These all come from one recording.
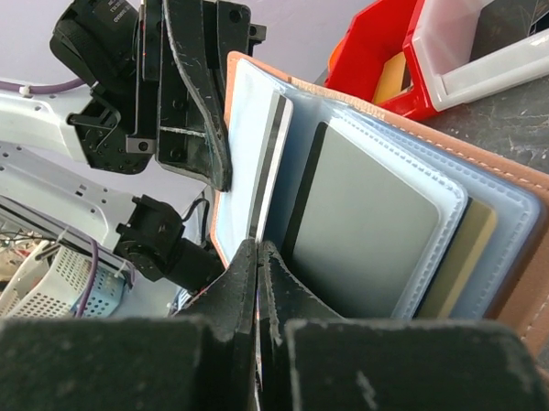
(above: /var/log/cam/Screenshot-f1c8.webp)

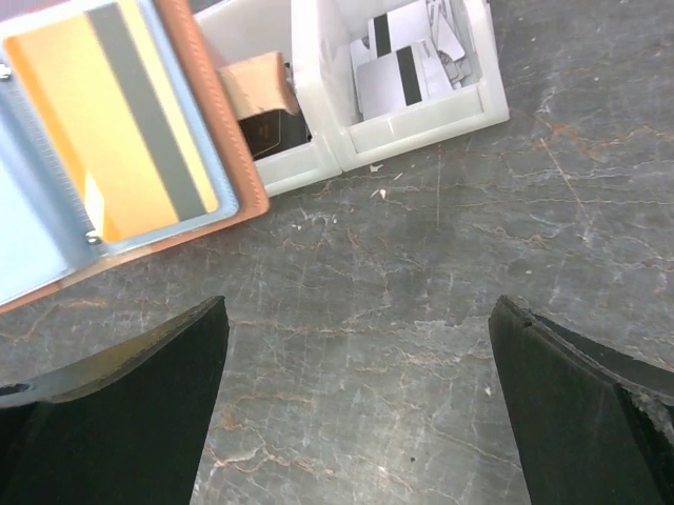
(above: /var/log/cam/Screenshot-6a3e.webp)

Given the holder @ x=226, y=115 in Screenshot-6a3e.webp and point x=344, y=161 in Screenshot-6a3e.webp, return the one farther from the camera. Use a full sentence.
Of the two, the holder @ x=226, y=115 in Screenshot-6a3e.webp and point x=344, y=161 in Screenshot-6a3e.webp, the farther is point x=344, y=161 in Screenshot-6a3e.webp.
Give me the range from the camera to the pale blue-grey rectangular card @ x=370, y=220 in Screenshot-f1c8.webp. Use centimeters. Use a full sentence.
From where the picture was taken, the pale blue-grey rectangular card @ x=370, y=220 in Screenshot-f1c8.webp is about 10.4 cm away.
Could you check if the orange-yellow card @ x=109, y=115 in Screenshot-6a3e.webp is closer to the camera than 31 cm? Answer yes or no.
Yes.
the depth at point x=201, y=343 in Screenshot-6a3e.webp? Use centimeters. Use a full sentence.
From the lens, point x=201, y=343 in Screenshot-6a3e.webp is about 12.4 cm away.
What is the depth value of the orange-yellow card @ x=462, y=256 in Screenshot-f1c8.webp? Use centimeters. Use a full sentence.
The camera sees the orange-yellow card @ x=462, y=256 in Screenshot-f1c8.webp at a depth of 8.1 cm.
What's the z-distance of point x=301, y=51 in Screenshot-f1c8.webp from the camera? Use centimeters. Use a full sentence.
Seen from the camera, point x=301, y=51 in Screenshot-f1c8.webp lies at a depth of 75.6 cm.
